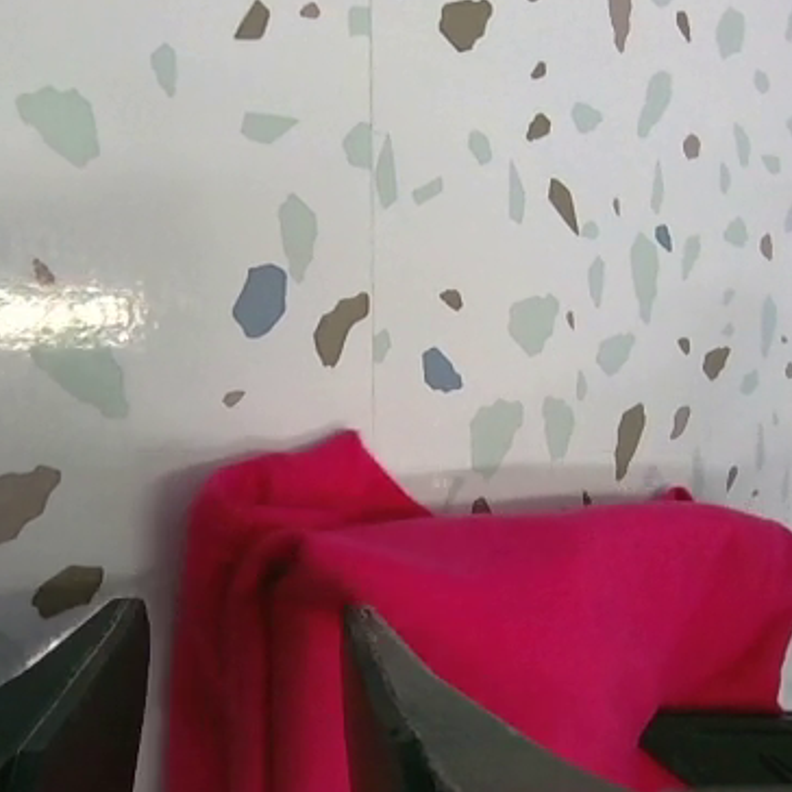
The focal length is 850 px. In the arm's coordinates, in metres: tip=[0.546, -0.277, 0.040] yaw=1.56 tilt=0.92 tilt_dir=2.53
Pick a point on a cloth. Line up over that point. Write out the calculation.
Cloth: pixel (595, 616)
Going straight down, the gripper lands at: (178, 591)
Offset right in the image ≈ 0.114 m
Offset up in the image ≈ -0.021 m
Image right, in the arm's axes = (cos(yaw), sin(yaw)) = (cos(1.56), sin(1.56)) = (0.011, 1.000)
Image up, in the arm's axes = (-sin(yaw), cos(yaw)) = (-1.000, 0.011)
Move = offset right × image right + offset up × image up = 0.114 × (0.011, 1.000) + (-0.021) × (-1.000, 0.011) = (0.022, 0.114) m
New position = tip + move = (0.546, -0.277) + (0.022, 0.114) = (0.568, -0.163) m
Length of the move = √(0.022² + 0.114²) = 0.116 m
Lined up before moving (within 0.02 m)? 0.116 ≥ 0.02, so no
